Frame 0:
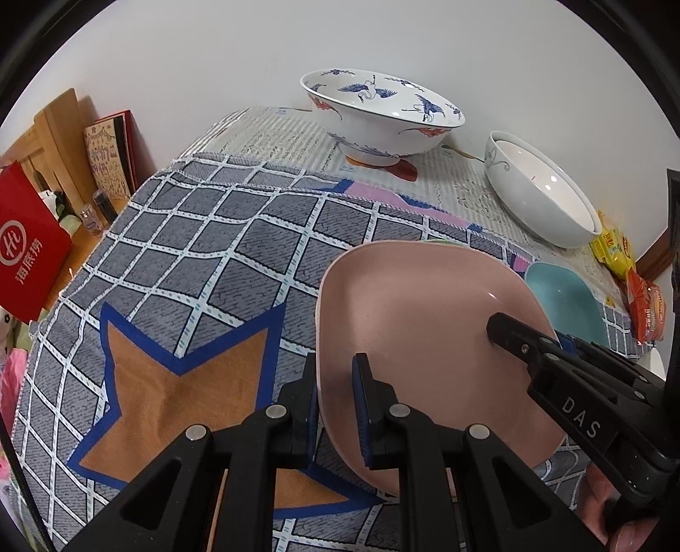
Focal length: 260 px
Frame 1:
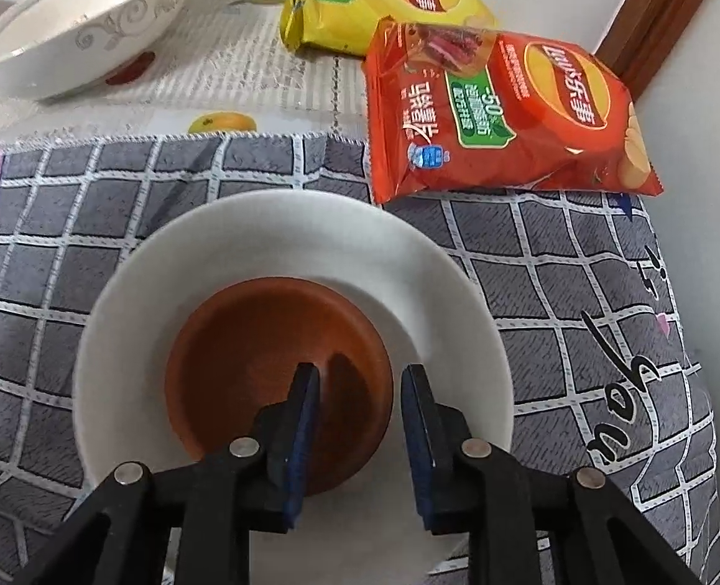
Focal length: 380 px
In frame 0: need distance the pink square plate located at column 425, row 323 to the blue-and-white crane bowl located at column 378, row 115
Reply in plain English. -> roughly 16.4 cm
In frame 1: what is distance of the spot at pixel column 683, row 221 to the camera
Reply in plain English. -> The spot at pixel column 683, row 221 sits about 28.9 cm away.
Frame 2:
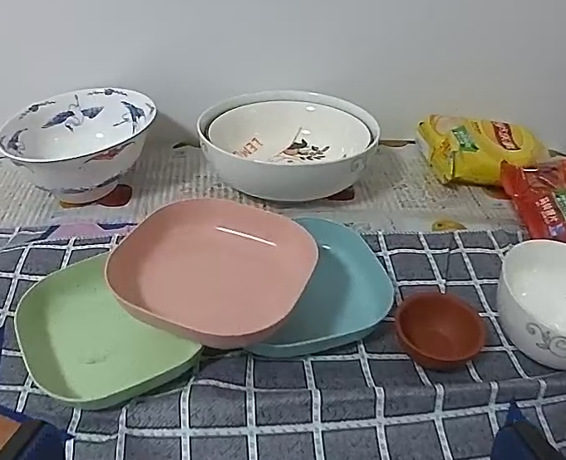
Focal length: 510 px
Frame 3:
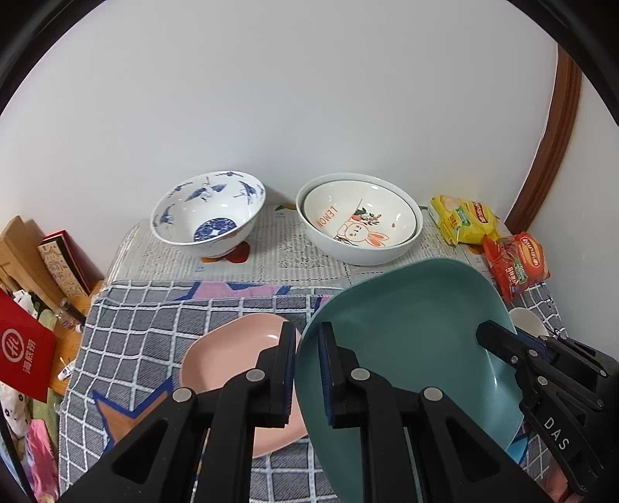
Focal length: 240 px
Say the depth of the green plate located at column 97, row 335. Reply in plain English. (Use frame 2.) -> About 37.7 cm.
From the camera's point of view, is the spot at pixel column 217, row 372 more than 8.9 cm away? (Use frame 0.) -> Yes
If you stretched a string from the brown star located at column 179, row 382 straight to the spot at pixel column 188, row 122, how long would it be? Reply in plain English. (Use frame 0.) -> They're about 47.8 cm apart.
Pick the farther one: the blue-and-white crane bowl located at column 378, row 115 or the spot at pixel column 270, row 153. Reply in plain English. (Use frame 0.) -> The spot at pixel column 270, row 153 is farther.
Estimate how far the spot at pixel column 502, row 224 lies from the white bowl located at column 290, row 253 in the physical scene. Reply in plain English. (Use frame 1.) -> About 12.9 cm.
